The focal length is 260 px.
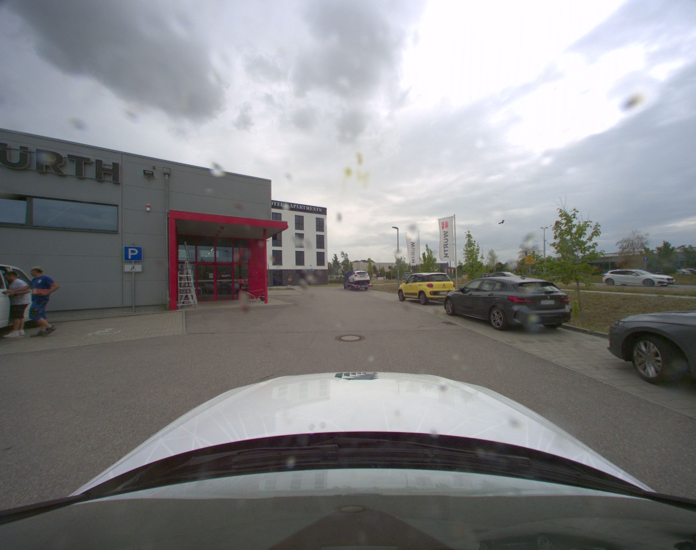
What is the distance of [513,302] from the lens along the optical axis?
6.64 meters

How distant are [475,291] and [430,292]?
14.8 feet

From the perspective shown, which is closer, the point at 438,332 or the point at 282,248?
the point at 438,332

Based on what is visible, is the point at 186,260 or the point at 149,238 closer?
the point at 149,238

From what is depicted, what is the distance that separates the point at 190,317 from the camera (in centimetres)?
943

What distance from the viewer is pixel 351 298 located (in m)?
17.3

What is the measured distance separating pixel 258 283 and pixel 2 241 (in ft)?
34.7

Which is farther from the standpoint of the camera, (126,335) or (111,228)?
(111,228)

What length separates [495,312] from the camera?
717 cm

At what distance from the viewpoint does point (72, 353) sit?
519 cm

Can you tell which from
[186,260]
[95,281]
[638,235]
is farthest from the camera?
[638,235]

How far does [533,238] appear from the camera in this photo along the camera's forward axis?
48726 millimetres

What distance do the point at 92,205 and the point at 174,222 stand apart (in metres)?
2.83

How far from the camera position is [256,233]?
1562 cm

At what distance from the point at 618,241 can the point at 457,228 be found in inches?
1160

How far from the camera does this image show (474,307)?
26.7ft

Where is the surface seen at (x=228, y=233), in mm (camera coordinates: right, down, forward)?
(-7336, -2331, 15380)

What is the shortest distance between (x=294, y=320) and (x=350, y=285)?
22.6 m

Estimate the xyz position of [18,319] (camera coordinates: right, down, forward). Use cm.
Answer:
(-896, 121, 697)

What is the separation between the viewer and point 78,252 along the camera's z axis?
1018cm

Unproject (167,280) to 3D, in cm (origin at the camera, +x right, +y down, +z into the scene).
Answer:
(-825, 31, 1159)

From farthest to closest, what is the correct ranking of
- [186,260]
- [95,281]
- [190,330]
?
1. [186,260]
2. [95,281]
3. [190,330]

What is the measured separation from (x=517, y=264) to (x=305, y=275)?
1563 inches
